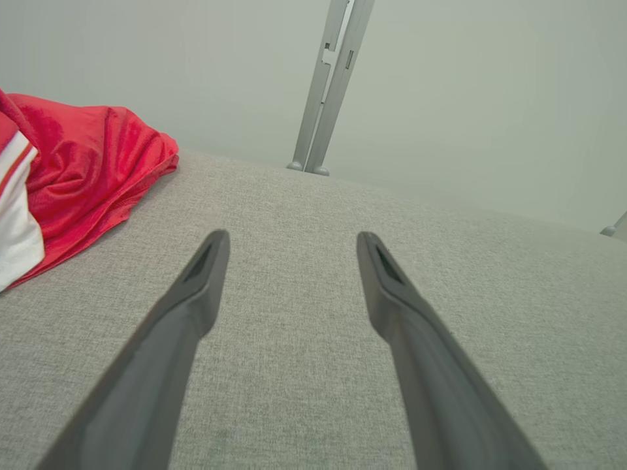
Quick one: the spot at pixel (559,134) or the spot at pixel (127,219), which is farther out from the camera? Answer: spot at pixel (559,134)
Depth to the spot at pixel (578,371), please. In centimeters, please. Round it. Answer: 27
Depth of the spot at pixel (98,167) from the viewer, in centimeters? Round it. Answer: 24
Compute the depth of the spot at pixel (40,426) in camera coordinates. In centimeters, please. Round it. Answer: 14
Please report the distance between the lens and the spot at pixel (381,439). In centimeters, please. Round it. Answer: 19
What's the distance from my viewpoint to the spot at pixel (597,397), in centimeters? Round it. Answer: 25
